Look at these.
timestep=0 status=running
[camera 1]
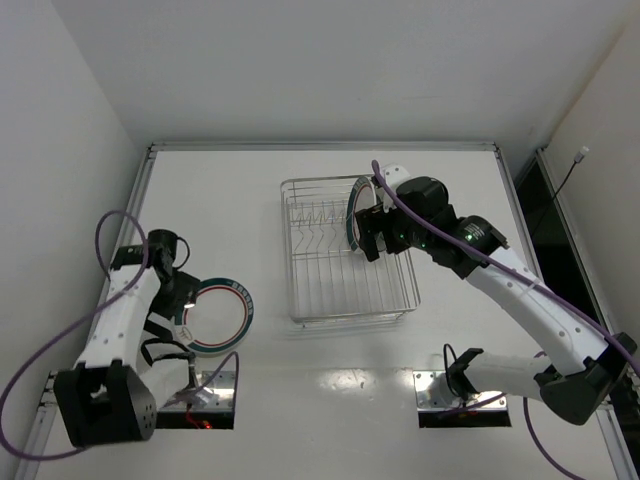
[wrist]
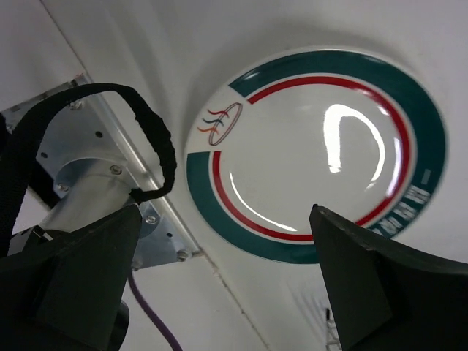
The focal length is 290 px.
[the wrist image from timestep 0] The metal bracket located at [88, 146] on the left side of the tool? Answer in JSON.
{"estimate": true}
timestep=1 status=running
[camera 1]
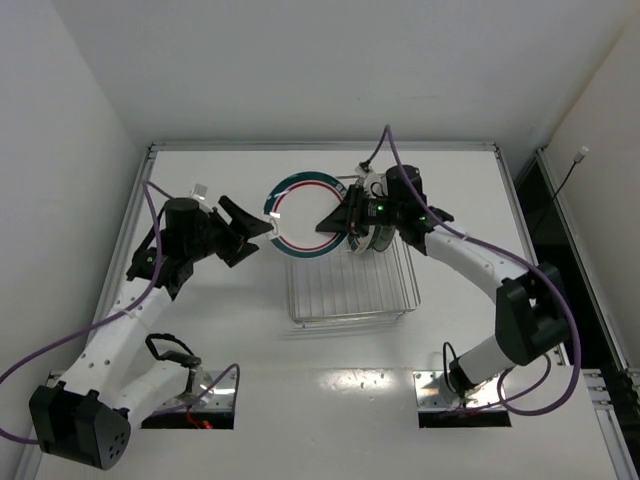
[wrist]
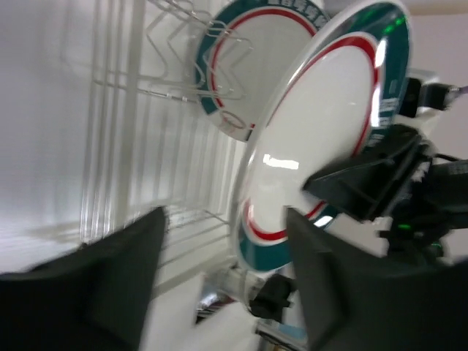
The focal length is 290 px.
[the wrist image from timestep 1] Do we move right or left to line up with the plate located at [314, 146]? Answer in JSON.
{"estimate": "right"}
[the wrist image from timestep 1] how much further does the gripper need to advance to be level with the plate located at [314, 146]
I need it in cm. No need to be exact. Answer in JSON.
{"estimate_cm": 9}
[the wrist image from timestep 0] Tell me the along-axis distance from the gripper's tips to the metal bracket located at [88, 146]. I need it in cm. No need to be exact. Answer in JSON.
{"estimate_cm": 8}
